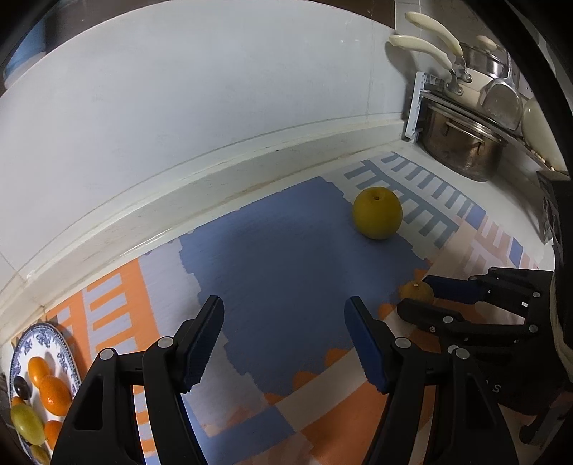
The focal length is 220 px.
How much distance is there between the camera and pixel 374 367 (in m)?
0.07

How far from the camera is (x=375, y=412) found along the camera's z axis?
4.09 inches

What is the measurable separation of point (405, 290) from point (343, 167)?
0.20 m

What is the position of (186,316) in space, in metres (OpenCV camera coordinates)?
(-0.079, 0.059, 0.158)

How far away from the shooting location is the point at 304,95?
23.4 centimetres

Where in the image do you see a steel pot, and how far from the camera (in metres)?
[462, 150], 0.277 metres

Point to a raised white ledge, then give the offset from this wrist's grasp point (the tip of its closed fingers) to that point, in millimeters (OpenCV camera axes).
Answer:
[218, 177], offset (-73, -107, 99)

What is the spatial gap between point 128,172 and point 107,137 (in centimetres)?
4.6

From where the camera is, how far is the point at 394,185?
269 mm

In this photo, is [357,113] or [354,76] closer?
[354,76]

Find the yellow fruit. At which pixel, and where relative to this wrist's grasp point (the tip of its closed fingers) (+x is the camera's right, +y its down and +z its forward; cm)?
(376, 212), offset (8.0, -6.1, 4.6)

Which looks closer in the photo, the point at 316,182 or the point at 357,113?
the point at 316,182

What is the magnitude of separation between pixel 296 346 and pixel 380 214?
0.13 meters

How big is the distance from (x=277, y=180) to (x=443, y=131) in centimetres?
33.0

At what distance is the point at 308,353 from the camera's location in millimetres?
138

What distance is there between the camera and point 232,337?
0.485 ft

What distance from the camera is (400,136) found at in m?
0.39

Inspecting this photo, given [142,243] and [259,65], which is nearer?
[259,65]

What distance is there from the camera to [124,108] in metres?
0.13

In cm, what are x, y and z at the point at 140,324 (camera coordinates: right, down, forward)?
(-12.2, 7.0, 15.0)

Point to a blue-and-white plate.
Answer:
(64, 343)
